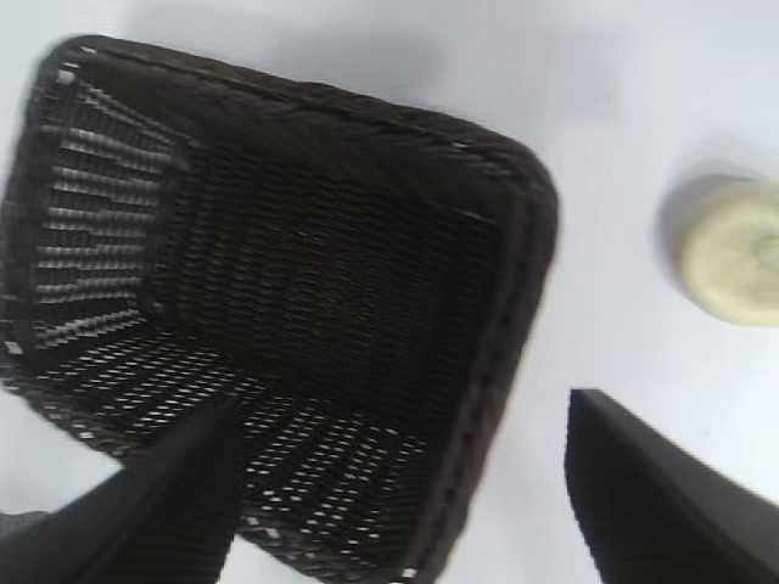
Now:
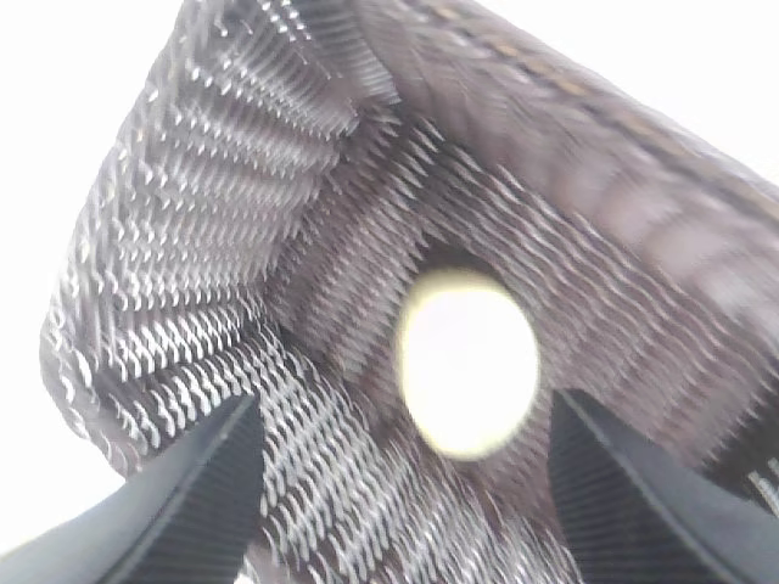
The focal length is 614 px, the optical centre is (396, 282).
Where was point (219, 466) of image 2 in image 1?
on the gripper
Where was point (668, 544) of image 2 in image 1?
on the gripper
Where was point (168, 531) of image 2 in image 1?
on the gripper
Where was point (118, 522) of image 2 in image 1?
on the gripper
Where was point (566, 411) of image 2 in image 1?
on the gripper
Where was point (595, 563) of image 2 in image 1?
on the gripper
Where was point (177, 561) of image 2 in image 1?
on the gripper
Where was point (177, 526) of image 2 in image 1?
on the gripper
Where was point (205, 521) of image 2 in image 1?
on the gripper
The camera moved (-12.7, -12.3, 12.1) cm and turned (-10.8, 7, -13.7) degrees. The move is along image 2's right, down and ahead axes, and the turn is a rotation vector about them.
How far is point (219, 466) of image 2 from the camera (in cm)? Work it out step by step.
Same point in image 1: it moves with the camera, so can't triangulate
Depth: about 9.5 cm
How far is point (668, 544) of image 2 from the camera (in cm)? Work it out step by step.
Same point in image 1: it moves with the camera, so can't triangulate
Depth: about 7.3 cm
